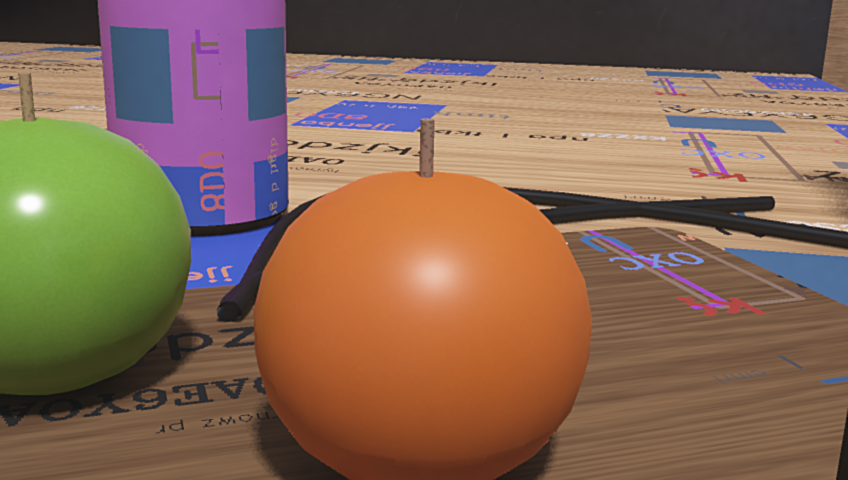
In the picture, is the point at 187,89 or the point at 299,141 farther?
the point at 299,141

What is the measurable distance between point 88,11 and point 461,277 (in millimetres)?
1099

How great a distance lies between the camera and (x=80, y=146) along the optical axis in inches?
7.42

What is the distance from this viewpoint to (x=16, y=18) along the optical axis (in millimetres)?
1140

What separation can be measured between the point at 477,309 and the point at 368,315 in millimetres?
17

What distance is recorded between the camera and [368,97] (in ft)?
2.35

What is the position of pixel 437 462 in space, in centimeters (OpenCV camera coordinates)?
(0.2, 3.6, 14.7)

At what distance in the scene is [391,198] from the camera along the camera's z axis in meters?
0.15

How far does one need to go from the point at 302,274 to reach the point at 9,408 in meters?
0.09

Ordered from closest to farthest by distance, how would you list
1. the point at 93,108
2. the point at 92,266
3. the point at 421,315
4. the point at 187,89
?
the point at 421,315 < the point at 92,266 < the point at 187,89 < the point at 93,108

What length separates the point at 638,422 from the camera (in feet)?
0.65

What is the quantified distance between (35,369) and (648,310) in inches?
6.50

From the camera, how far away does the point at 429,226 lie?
0.15 metres

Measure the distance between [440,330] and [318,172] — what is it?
0.31 metres

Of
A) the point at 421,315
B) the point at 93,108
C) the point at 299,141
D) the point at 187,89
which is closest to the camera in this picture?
the point at 421,315

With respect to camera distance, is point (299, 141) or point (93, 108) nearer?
point (299, 141)

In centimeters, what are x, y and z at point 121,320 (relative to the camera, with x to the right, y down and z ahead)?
(-6.2, 1.6, 18.7)

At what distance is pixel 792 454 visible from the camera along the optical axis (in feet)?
0.61

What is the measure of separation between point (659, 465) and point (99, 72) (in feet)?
2.53

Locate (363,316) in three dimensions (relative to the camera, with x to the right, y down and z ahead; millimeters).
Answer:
(-9, 12, 142)

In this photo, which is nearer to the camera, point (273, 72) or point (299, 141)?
point (273, 72)

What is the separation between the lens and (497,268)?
0.477ft

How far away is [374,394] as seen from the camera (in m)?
0.14
